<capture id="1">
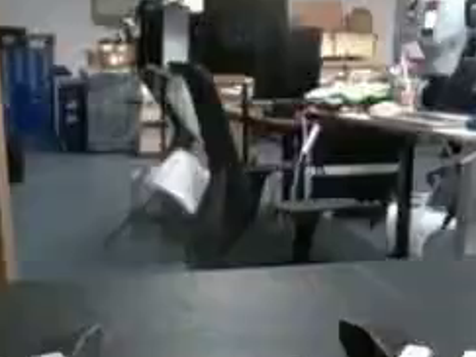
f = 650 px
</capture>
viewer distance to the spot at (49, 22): 6.9 m.
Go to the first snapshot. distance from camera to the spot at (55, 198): 4.6 m.
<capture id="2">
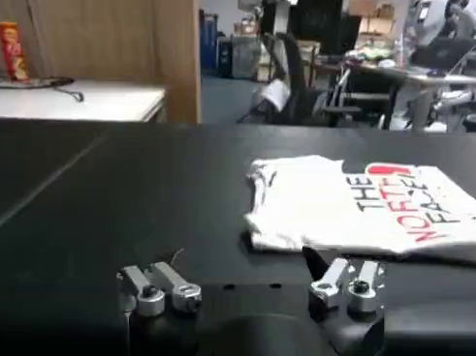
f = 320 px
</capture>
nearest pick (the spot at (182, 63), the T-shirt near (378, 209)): The T-shirt near (378, 209).
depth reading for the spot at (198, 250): 0.3 m.
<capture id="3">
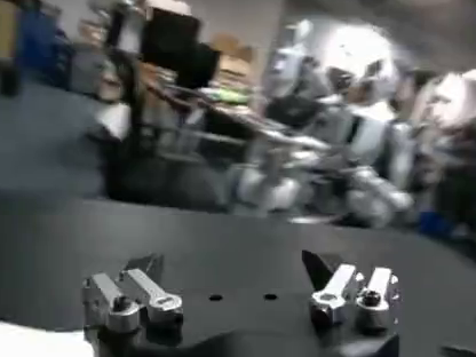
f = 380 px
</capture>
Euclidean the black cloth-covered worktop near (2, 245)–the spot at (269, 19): 7.1 m.
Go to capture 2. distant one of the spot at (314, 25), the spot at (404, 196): The spot at (314, 25).
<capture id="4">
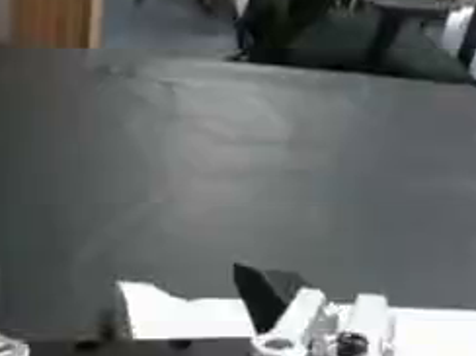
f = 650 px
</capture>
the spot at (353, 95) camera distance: 0.6 m.
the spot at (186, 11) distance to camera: 3.5 m.
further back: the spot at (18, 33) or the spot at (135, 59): The spot at (18, 33).
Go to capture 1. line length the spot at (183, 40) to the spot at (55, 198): 1.9 m.
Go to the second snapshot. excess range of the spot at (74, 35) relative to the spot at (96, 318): 1.1 m.
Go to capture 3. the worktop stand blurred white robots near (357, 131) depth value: 2.1 m.
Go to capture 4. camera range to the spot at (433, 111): 0.6 m.
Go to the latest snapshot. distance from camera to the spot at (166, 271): 0.3 m.
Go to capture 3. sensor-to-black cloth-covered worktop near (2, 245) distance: 0.4 m.
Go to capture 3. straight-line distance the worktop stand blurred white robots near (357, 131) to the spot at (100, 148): 2.5 m.
